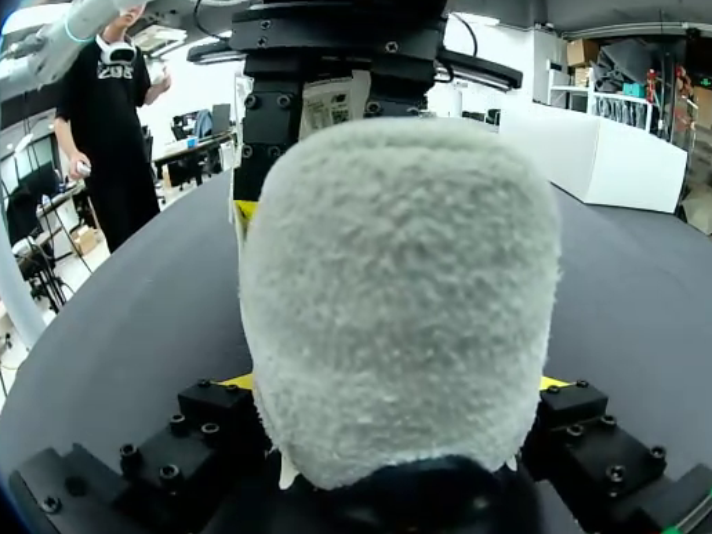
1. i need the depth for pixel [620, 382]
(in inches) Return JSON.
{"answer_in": 4.0}
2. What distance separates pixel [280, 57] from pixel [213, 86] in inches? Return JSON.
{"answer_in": 197.9}
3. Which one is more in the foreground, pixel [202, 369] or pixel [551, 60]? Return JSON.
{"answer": "pixel [202, 369]"}
